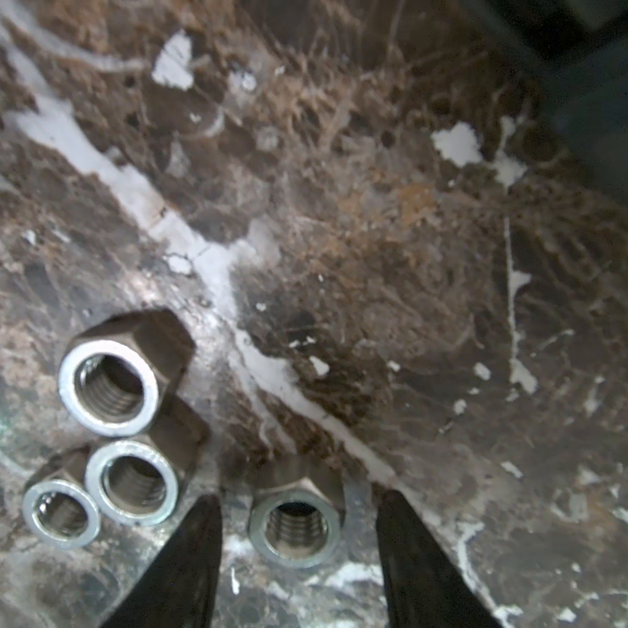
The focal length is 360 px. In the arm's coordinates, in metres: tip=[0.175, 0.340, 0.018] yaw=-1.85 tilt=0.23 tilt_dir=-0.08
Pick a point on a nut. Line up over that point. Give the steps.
Nut: pixel (288, 546)
Going straight down, the gripper lands at: (297, 499)
Offset right in the picture ~ -0.002 m
Offset up in the picture ~ -0.009 m
Picture right, in the arm's axes = (cos(yaw), sin(yaw)) = (cos(-1.85), sin(-1.85)) = (-0.276, -0.961)
Picture up, in the arm's axes = (-sin(yaw), cos(yaw)) = (0.961, -0.276)
Move = offset right * picture right + offset up * picture up = -0.002 * (-0.276, -0.961) + (-0.009) * (0.961, -0.276) = (-0.008, 0.004) m
New position = tip + move = (0.175, 0.340) + (-0.008, 0.004) = (0.167, 0.344) m
Length of the move = sqrt((-0.008)**2 + 0.004**2) = 0.009 m
Lined up before the move (within 0.02 m)? 0.009 < 0.02, so yes
